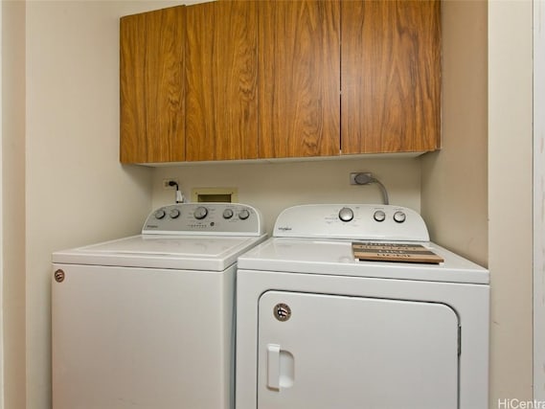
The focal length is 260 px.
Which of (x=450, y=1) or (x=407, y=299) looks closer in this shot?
(x=407, y=299)

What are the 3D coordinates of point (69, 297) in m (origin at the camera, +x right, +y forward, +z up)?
(-0.66, 0.85, -0.30)

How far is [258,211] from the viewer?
51.8 inches

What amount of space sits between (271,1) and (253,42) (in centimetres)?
18

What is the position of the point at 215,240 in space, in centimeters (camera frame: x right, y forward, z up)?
(-25, 115, -16)

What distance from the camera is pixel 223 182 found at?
1.52m

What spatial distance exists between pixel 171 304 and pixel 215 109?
2.75ft

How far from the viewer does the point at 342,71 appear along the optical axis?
1076mm

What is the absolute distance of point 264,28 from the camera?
44.8 inches

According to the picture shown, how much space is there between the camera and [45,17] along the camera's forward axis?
0.92m

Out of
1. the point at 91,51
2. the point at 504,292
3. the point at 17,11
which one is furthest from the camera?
the point at 91,51

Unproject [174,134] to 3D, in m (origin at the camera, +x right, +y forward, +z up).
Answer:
(-0.46, 1.24, 0.33)

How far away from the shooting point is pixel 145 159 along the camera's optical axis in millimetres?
1267

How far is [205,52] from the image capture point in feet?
3.93

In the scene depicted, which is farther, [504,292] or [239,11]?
[239,11]

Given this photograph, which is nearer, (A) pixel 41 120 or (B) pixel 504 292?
(B) pixel 504 292

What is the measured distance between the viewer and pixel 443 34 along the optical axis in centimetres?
100

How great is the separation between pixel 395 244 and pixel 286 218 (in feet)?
1.60

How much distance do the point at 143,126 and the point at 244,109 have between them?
51 cm

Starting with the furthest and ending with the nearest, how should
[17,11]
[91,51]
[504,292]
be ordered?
1. [91,51]
2. [17,11]
3. [504,292]

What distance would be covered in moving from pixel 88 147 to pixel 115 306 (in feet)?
2.31

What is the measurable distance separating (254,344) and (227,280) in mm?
195

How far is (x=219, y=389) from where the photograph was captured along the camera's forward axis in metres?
0.74
